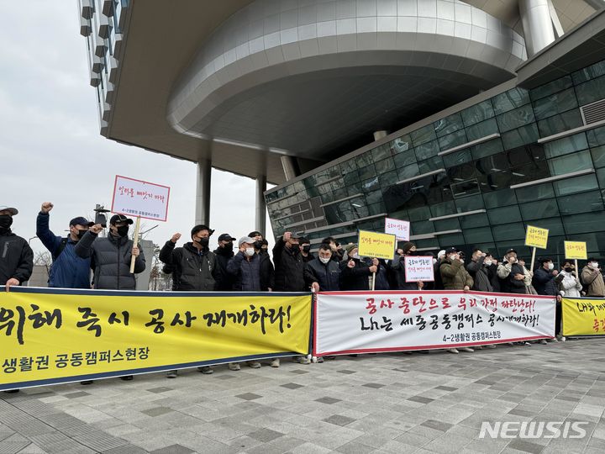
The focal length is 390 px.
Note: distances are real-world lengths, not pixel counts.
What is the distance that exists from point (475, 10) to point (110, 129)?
3118cm

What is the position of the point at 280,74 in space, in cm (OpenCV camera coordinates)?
(-136, -930, 2397)

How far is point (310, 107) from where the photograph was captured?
28.9m

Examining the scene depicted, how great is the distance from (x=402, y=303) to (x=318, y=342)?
167 centimetres

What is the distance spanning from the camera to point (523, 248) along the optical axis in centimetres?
2048

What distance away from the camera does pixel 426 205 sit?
83.9 ft

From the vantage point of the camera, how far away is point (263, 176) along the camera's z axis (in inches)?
1966

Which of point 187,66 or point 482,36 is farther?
point 187,66

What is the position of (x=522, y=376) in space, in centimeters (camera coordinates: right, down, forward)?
(294, 199, 526)

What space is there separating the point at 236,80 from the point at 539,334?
22.4m

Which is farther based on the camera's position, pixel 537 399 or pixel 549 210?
pixel 549 210

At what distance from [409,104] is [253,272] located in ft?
81.6

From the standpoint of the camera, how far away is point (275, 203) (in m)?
41.8

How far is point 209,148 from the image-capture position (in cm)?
4000

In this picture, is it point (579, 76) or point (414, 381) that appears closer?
point (414, 381)

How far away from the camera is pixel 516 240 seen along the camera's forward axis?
2094 centimetres

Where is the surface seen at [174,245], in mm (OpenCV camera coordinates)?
(-1775, 250, 5445)

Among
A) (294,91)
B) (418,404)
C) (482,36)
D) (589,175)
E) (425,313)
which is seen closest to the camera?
(418,404)

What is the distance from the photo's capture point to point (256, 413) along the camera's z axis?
346cm

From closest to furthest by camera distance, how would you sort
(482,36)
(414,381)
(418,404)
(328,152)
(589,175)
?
(418,404)
(414,381)
(589,175)
(482,36)
(328,152)

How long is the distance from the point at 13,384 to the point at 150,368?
127cm

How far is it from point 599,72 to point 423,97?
10.9m

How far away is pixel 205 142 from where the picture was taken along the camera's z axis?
37844 millimetres
